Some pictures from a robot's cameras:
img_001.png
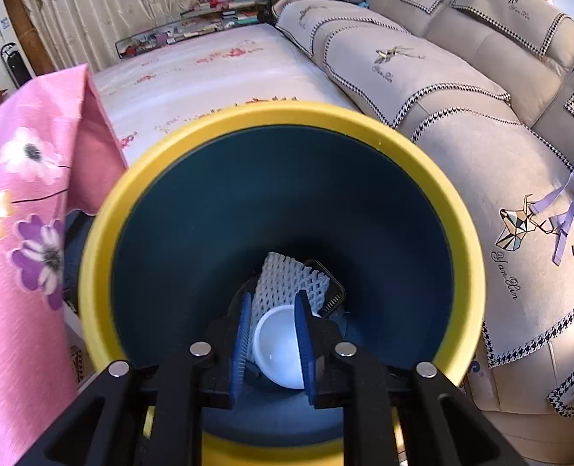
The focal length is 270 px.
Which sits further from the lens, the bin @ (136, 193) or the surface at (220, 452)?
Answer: The bin @ (136, 193)
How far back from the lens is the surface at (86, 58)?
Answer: Around 1600 mm
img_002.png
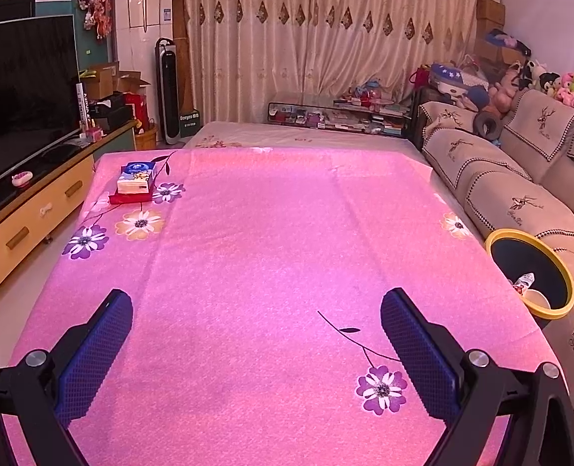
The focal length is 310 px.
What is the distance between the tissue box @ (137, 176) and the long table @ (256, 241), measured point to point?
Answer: Around 232 mm
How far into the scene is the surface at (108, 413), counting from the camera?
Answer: Around 191 mm
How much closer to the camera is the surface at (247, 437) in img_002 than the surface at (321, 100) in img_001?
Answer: 818 mm
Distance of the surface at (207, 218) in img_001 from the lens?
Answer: Around 228 mm
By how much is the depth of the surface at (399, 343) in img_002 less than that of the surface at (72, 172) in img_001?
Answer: 241 mm
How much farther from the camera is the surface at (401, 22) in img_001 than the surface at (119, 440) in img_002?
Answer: 901 mm
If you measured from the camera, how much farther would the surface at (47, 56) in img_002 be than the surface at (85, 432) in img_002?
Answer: Around 1048 mm
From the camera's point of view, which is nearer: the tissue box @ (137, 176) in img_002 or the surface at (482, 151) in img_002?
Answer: The tissue box @ (137, 176) in img_002
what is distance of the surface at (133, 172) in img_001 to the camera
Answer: Around 161 mm
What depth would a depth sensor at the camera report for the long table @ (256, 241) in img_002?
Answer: Around 398 mm
